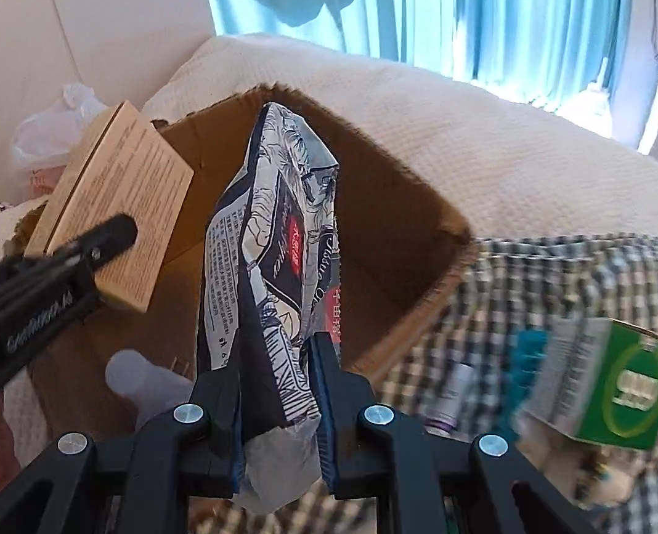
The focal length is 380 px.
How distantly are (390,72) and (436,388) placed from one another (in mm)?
433

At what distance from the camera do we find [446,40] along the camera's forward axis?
62.56 inches

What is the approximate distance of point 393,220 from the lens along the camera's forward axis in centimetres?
26.5

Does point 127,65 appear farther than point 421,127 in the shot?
Yes

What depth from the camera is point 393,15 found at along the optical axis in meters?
1.14

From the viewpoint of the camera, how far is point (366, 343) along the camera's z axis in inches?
11.62

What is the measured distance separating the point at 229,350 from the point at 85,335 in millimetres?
245

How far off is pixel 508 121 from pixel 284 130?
39.9 centimetres

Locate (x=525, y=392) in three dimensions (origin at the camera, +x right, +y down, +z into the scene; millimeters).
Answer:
(152, 97, 252)

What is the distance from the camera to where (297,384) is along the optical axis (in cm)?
9.6

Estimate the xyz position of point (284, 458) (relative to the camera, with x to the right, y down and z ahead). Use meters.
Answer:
(-0.011, 0.053, 0.095)

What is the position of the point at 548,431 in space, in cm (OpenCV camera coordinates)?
(16.2, 12.0, 22.4)

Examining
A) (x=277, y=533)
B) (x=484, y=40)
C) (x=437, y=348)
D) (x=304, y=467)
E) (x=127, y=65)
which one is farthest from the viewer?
(x=484, y=40)

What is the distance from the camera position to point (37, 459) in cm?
5.2

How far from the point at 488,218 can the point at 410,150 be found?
119 millimetres

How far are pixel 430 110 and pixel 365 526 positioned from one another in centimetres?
44.2

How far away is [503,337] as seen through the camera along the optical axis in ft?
0.97

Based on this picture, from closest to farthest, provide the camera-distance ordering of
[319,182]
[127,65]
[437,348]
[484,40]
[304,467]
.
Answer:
[304,467], [319,182], [437,348], [127,65], [484,40]

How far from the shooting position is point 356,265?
0.34m

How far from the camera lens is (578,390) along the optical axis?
0.18 meters

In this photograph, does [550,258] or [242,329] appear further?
[550,258]

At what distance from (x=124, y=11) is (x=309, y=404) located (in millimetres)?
733

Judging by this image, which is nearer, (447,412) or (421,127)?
(447,412)
